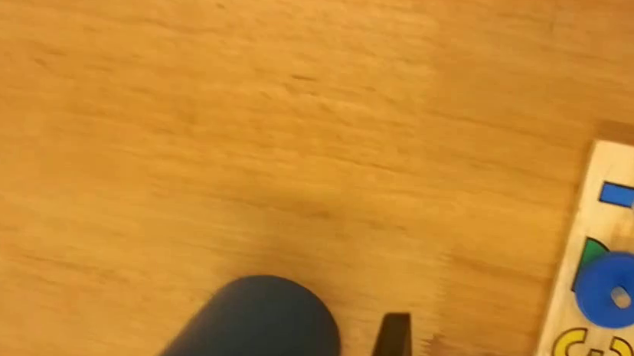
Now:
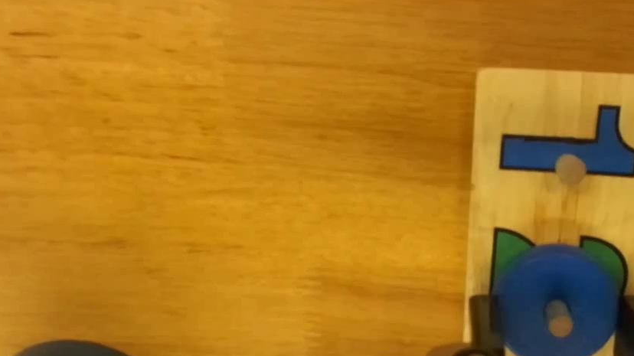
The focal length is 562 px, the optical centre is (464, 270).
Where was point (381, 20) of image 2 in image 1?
[527, 101]
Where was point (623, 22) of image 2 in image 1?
out of view
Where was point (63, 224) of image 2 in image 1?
[290, 198]
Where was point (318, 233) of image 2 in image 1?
[459, 226]
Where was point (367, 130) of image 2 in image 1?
[505, 166]
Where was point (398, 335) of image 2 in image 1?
[498, 301]
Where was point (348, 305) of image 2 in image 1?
[469, 276]
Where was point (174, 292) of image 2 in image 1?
[354, 253]
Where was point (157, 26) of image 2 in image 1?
[385, 84]
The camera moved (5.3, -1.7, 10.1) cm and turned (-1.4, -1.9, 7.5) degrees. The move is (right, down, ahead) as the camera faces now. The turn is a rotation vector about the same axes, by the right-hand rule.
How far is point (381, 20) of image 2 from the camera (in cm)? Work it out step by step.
Same point in image 1: (527, 101)
Lens distortion: small
Without the rotation = (527, 101) rotated by (1.4, 1.9, -7.5) degrees = (523, 77)
Disparity in x = 523 - 381 = 142 px
Pixels from centre = 523 - 464 = 59 px
Depth = (focal length * move right - pixels from centre * move ahead) / disparity = (562 * 5.3 - 59 * 10.1) / 142 = (2978.6 - 595.9) / 142 = 2382.7 / 142 = 16.8 cm
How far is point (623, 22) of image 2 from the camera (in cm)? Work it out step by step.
Same point in image 1: out of view, so can't triangulate
Estimated depth: about 16.5 cm
